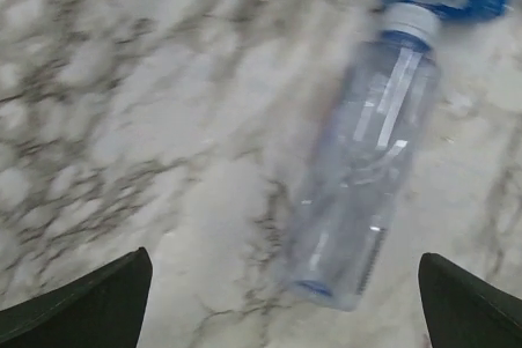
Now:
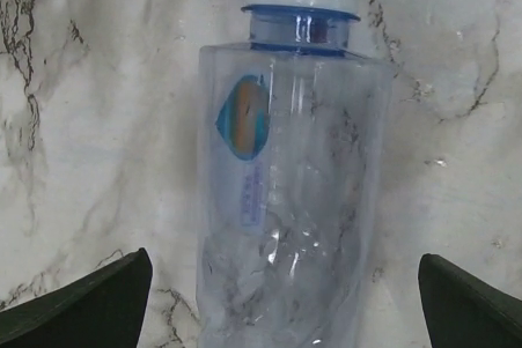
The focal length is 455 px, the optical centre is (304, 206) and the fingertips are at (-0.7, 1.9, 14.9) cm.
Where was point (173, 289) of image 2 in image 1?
[280, 182]
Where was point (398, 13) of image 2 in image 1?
[444, 60]
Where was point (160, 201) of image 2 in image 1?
[292, 124]
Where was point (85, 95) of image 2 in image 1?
[270, 55]
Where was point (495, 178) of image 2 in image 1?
[476, 156]
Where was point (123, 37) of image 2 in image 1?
[302, 33]
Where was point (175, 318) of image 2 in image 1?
[275, 203]
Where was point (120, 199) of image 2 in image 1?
[270, 117]
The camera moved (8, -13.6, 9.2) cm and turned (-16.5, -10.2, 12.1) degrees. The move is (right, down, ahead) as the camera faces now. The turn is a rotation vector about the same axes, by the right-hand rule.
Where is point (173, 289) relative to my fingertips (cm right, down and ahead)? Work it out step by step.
Match in image 1: (280, 182)
Lens distortion: small
Without the rotation = (280, 182) rotated by (16.5, 10.2, -12.1) degrees = (343, 42)
Shift in y = 42 − 289 = -247 px
Pixels from centre = 42 − 206 = -164 px
Depth = (focal length × move down − pixels from centre × move ahead) / shift = (455 × (-13.6) − (-164) × 9.2) / (-247) = (-6188 − (-1508.8)) / (-247) = -4679.2 / (-247) = 18.9 cm
Right of the camera = (x − centre x) × depth / focal length = (173 − 304) × 18.9 / 455 = -5.4 cm
Down from the camera = (y − centre y) × depth / focal length = (289 − 206) × 18.9 / 455 = 3.4 cm
From the fingertips = (right, down, depth) − fingertips = (-5.4, 3.4, 18.9) − (-0.7, 1.9, 14.9) = (-4.7, 1.5, 4.0) cm
Between the fingers? no
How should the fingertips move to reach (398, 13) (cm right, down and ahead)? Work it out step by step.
Match in image 1: (444, 60)
Lens distortion: small
Without the rotation = (444, 60) rotated by (16.5, 10.2, -12.1) degrees = (513, -168)
Shift in y = -168 − 13 = -181 px
Pixels from centre = -168 − 206 = -374 px
Depth = (focal length × move down − pixels from centre × move ahead) / shift = (455 × (-13.6) − (-374) × 9.2) / (-181) = (-6188 − (-3440.8)) / (-181) = -2747.2 / (-181) = 15.2 cm
Right of the camera = (x − centre x) × depth / focal length = (398 − 304) × 15.2 / 455 = 3.1 cm
Down from the camera = (y − centre y) × depth / focal length = (13 − 206) × 15.2 / 455 = -6.4 cm
From the fingertips = (right, down, depth) − fingertips = (3.1, -6.4, 15.2) − (-0.7, 1.9, 14.9) = (3.8, -8.3, 0.3) cm
Between the fingers? no
